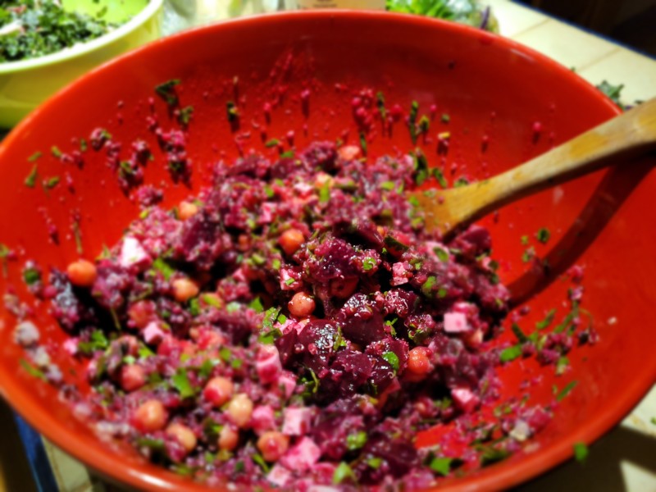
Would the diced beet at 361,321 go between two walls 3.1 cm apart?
Yes
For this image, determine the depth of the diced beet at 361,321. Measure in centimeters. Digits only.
28.6
